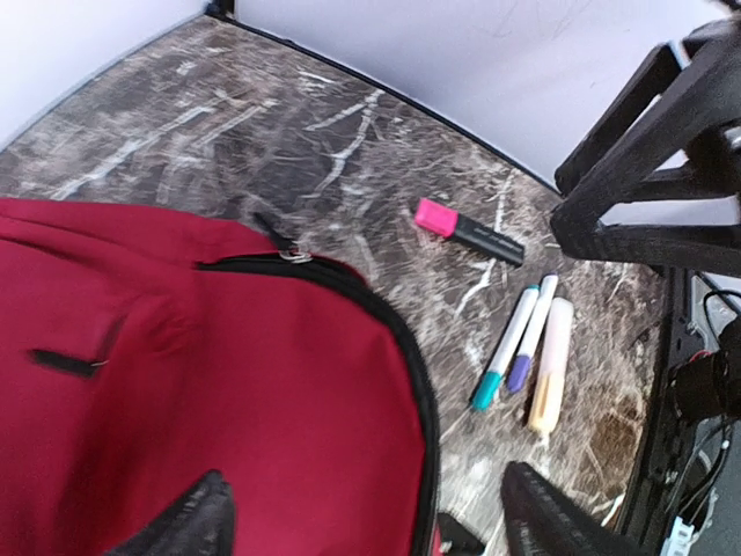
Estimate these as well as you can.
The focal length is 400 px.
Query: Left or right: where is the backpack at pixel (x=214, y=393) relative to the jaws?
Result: left
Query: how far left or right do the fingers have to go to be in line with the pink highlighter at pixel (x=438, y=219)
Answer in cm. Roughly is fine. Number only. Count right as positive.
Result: 6
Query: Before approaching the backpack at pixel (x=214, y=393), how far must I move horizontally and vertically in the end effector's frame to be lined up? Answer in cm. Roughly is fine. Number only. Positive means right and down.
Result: [-9, 6]
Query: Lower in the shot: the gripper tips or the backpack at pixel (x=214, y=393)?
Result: the gripper tips
